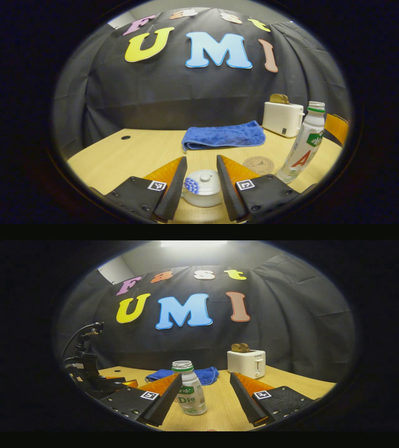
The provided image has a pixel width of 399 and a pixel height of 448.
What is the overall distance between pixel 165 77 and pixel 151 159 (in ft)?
1.791

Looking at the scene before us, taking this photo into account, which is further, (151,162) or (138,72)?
(138,72)

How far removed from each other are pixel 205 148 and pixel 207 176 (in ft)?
1.017

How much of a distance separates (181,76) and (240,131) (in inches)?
20.00

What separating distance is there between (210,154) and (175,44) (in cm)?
78.7

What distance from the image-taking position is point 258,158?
269 millimetres

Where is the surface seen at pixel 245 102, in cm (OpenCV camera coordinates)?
(30.1, -9.5, 63.6)

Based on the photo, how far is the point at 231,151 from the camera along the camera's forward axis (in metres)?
0.358

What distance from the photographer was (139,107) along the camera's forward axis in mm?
619

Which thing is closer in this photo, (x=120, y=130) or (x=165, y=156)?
(x=165, y=156)

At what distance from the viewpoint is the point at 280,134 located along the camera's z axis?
40.8 centimetres

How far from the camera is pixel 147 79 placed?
577mm

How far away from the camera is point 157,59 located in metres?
0.550

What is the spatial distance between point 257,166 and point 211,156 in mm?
172

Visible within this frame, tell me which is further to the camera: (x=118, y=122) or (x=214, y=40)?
(x=118, y=122)

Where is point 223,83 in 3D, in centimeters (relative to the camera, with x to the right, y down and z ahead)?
(13.4, -22.4, 60.5)

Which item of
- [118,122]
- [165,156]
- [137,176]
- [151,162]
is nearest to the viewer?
[137,176]

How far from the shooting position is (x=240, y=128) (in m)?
0.540

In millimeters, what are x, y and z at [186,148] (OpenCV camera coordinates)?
(-61, 158, 387)

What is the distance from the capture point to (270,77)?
581mm

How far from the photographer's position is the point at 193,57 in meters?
0.564

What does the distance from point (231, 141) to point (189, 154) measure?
180mm

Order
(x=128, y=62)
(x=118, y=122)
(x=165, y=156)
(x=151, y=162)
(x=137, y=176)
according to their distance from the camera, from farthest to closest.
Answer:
(x=118, y=122) → (x=128, y=62) → (x=165, y=156) → (x=151, y=162) → (x=137, y=176)
